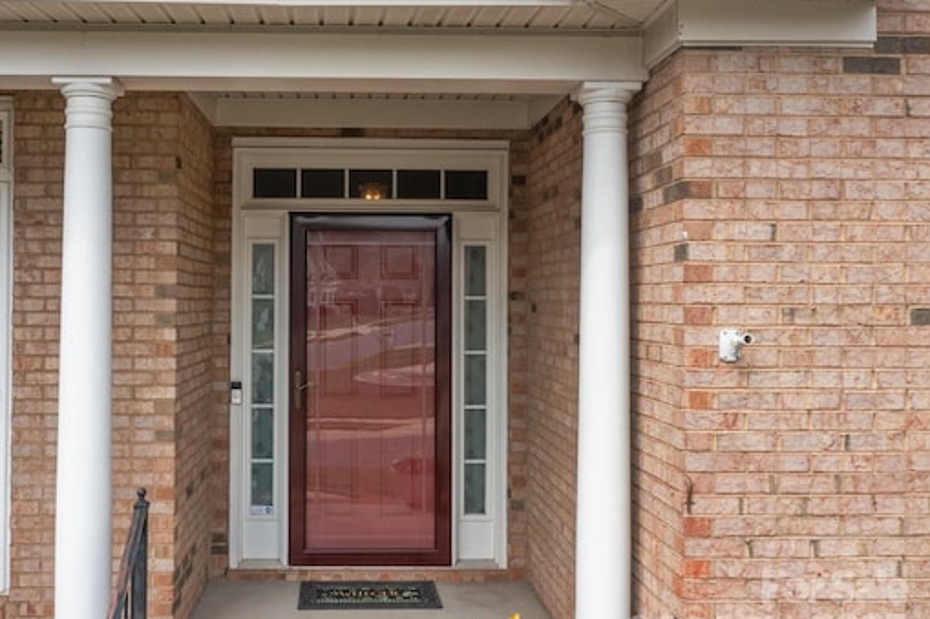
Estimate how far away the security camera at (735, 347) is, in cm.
283.4
